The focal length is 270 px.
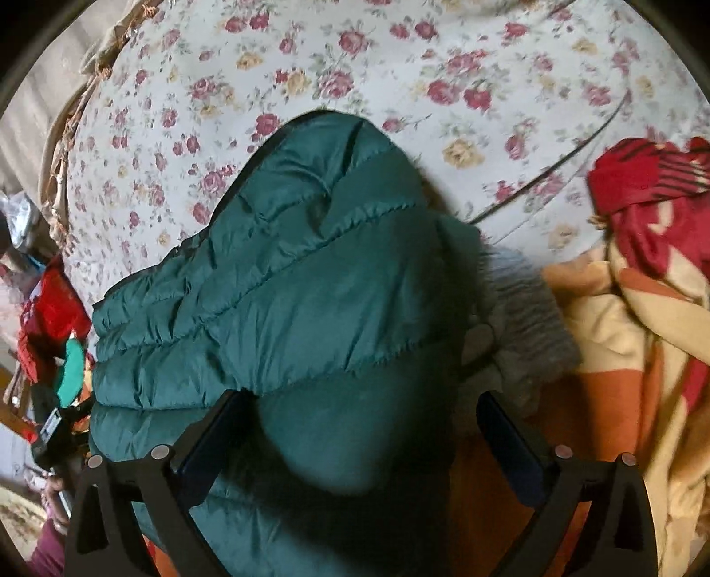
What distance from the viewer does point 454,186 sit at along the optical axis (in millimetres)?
170

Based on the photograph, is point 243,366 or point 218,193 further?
point 218,193

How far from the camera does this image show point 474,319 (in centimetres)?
13.6

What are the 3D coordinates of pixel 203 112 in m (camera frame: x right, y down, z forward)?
(-0.159, -0.209, 0.191)

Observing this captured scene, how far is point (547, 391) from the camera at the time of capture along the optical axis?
13.5 cm

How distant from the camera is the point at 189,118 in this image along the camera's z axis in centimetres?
19.4

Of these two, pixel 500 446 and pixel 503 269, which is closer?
pixel 500 446

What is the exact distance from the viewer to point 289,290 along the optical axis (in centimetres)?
11.2

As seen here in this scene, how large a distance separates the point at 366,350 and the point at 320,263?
4.2 centimetres

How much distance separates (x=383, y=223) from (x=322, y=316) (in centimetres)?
4.4

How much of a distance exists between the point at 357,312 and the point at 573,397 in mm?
145

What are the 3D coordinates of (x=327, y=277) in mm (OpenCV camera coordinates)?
(-12, -14, 106)

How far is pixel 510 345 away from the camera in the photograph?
0.411ft

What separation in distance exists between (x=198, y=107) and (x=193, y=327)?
23.8cm

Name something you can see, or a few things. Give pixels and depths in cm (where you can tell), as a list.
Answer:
- dark green quilted puffer jacket [289, 283]
- pale grey fleece garment [524, 319]: 12.7 cm

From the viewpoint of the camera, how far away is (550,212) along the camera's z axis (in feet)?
0.509

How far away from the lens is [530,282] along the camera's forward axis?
0.438 feet
